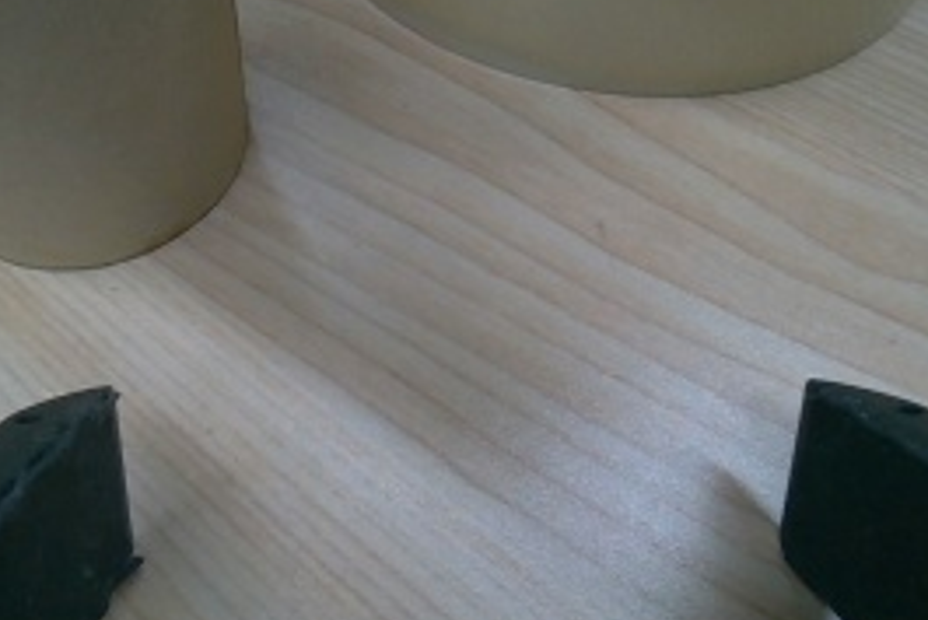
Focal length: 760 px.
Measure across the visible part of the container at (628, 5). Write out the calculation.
Actual size ~ 9.3 cm
Edges: (400, 21), (898, 21)
Apparent size = 898 - 400 = 498 px
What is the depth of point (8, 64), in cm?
8.4
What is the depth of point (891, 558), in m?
0.072
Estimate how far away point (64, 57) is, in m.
0.086
